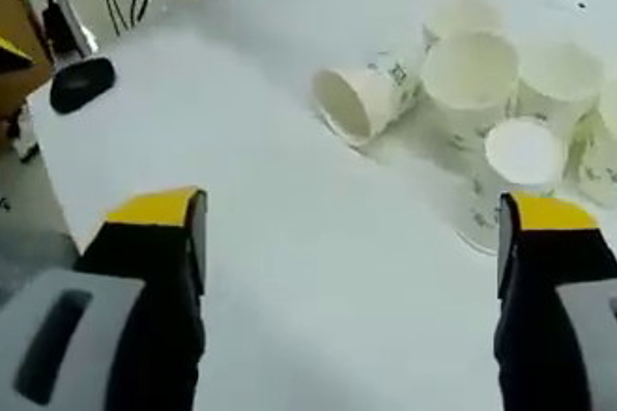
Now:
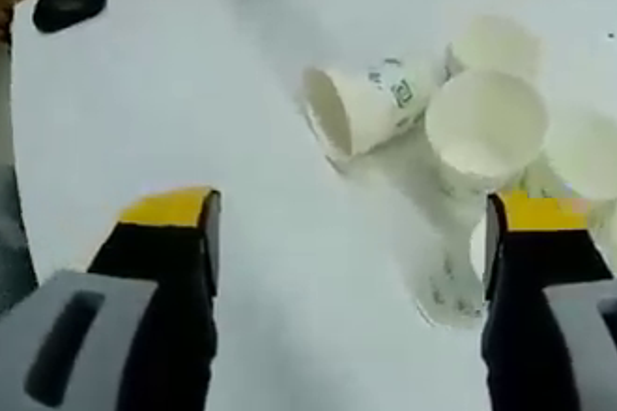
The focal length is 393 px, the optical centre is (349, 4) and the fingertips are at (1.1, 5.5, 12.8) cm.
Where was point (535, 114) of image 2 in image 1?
[507, 55]
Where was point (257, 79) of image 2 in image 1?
[271, 101]
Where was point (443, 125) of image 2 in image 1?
[436, 82]
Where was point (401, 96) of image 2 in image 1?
[397, 76]
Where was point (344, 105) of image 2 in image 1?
[357, 94]
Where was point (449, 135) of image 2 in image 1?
[443, 88]
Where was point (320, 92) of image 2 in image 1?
[330, 92]
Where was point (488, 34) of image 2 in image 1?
[454, 9]
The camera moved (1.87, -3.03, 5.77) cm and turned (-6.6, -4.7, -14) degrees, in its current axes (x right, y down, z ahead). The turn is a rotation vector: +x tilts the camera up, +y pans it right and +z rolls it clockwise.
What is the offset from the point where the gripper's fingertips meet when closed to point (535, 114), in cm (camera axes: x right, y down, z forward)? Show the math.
In image 1: (507, 55)
Lens distortion: too large to triangulate
Depth ≈ 21.3 cm
Right of the camera ≈ 11.3 cm
Down from the camera ≈ 6.7 cm
Offset = (right, down, depth) − fingertips = (11.3, 6.7, 21.3) − (1.1, 5.5, 12.8) = (10.2, 1.2, 8.5) cm
Would the fingertips close on that exact spot? no
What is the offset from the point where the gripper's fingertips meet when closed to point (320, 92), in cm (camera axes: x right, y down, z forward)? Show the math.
In image 1: (330, 92)
Lens distortion: small
Without the rotation = (330, 92) rotated by (6.6, 4.7, 14) degrees = (347, 43)
Disparity in y = 43 − 92 = -49 px
Pixels from centre = 43 − 4 = 39 px
Depth = (focal length × move down − pixels from centre × move ahead) / disparity = (393 × (-3.03) − 39 × 5.77) / (-49) = (-1190.79 − 225.03) / (-49) = -1415.82 / (-49) = 28.9 cm
Right of the camera ≈ -2.2 cm
Down from the camera ≈ 6.7 cm
Offset = (right, down, depth) − fingertips = (-2.2, 6.7, 28.9) − (1.1, 5.5, 12.8) = (-3.3, 1.2, 16.1) cm
Would the fingertips close on that exact spot? no
